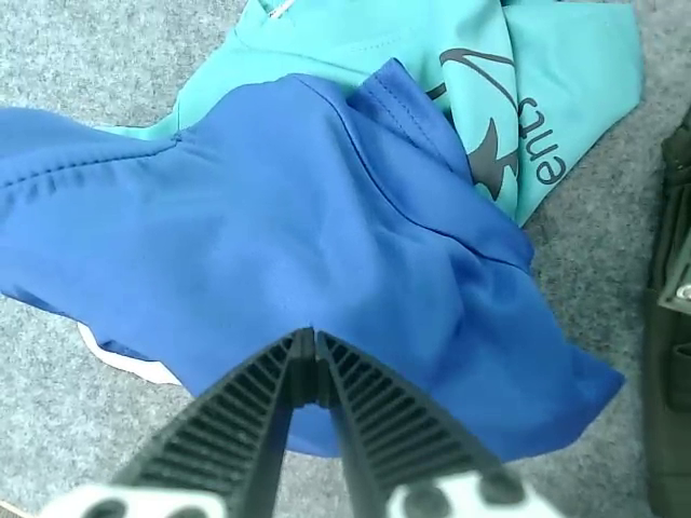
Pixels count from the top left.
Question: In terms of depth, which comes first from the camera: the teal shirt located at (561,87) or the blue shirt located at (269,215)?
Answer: blue shirt

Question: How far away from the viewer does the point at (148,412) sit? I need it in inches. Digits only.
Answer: 10.4

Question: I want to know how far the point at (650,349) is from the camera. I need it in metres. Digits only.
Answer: 0.226

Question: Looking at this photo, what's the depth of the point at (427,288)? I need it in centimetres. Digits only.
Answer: 16.1

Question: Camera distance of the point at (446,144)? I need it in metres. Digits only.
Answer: 0.200

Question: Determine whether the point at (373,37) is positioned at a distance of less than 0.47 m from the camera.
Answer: yes

